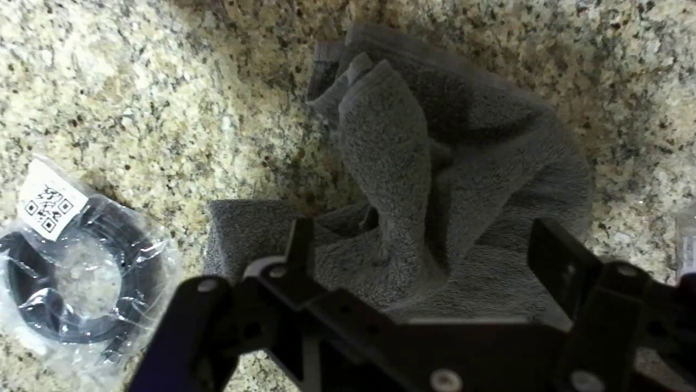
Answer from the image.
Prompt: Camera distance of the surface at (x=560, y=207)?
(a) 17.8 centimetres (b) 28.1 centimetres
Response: b

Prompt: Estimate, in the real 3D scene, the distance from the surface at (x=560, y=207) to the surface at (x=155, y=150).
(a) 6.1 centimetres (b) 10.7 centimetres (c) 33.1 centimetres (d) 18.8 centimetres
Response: c

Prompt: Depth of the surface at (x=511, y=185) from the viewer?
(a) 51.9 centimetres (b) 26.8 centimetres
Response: b

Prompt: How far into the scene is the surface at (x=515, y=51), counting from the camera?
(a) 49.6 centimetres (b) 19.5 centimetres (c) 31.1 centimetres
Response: c

